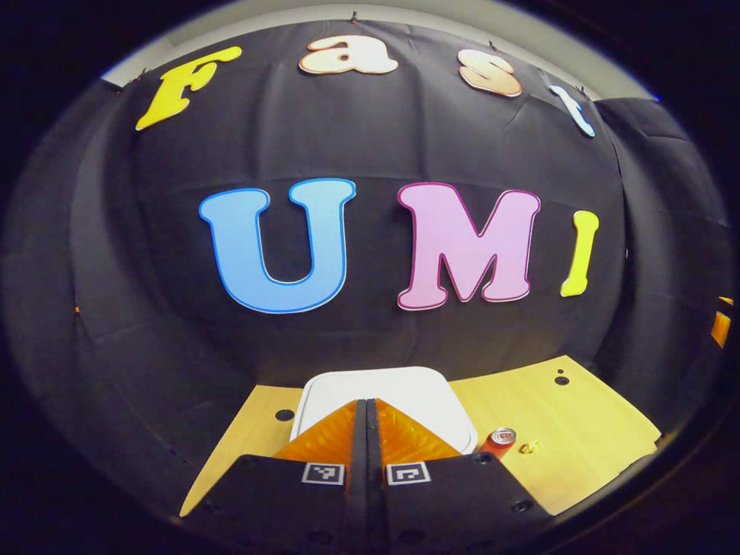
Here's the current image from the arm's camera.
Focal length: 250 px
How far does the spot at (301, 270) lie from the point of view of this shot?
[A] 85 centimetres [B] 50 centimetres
[B] 50 centimetres
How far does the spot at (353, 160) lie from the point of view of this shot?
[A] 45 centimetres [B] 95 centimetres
[A] 45 centimetres
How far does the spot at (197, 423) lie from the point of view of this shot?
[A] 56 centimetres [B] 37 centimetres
[A] 56 centimetres
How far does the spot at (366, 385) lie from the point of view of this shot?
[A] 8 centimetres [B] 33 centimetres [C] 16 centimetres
[B] 33 centimetres
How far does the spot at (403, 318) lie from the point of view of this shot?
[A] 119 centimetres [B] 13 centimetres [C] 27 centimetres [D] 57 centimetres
[D] 57 centimetres
